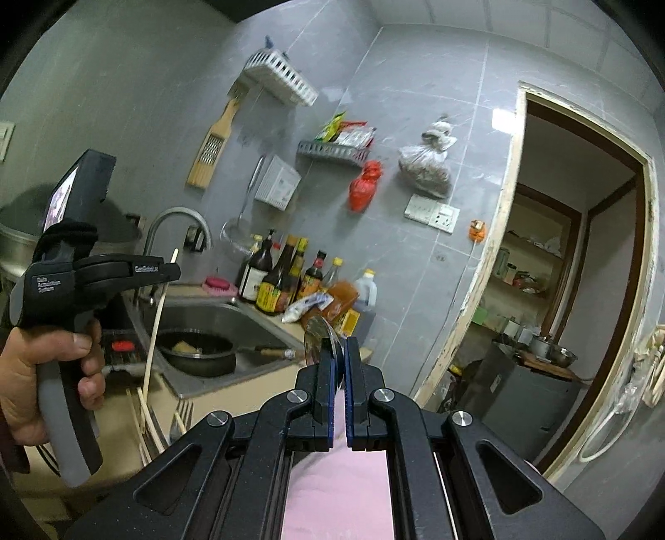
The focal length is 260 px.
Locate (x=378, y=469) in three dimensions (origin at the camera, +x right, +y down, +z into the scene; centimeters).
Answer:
(7.0, 30.1, 32.1)

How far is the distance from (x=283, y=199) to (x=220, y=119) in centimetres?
37.0

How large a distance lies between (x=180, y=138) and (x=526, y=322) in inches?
93.42

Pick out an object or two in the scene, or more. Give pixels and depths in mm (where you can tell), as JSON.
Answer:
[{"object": "white basket", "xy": [283, 81], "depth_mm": 570}, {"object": "fork", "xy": [183, 413]}, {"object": "sink", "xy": [216, 310], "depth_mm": 733}, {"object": "faucet", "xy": [181, 210], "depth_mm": 460}, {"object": "white slotted holder", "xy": [277, 182], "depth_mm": 803}]

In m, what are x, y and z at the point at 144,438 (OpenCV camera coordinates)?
(-0.235, 0.197, 0.204)

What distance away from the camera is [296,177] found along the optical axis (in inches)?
33.99

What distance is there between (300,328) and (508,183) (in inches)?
33.35

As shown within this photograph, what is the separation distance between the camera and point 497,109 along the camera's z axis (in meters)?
0.654

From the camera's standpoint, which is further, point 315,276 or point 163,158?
point 315,276

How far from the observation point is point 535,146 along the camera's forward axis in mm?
1464

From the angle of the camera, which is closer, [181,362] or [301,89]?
[181,362]

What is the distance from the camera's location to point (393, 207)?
832mm

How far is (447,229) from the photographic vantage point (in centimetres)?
74.7

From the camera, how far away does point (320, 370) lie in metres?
0.094

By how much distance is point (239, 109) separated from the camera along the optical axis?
2.021ft

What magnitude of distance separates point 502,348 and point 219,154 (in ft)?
5.284

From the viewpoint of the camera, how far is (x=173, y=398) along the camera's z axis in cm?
29.9

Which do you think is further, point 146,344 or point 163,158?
point 163,158
